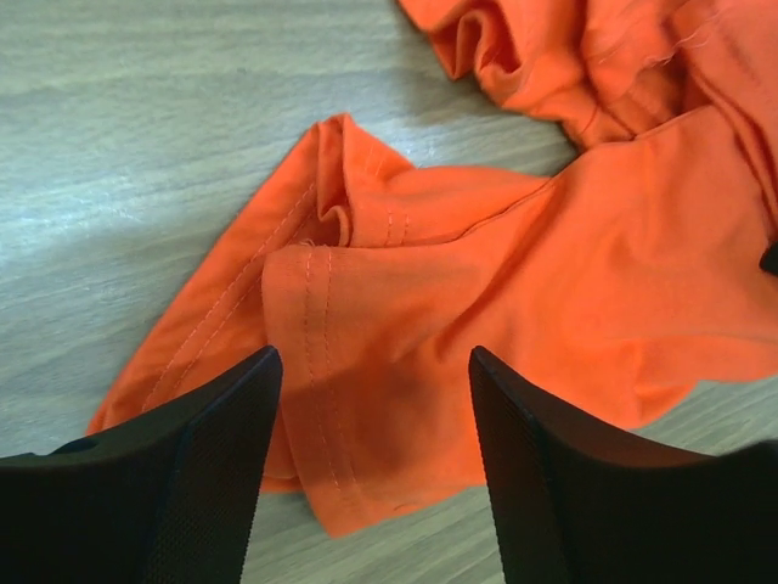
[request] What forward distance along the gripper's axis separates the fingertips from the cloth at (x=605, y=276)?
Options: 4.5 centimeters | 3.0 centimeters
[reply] 4.5 centimeters
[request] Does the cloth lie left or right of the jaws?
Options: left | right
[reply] right
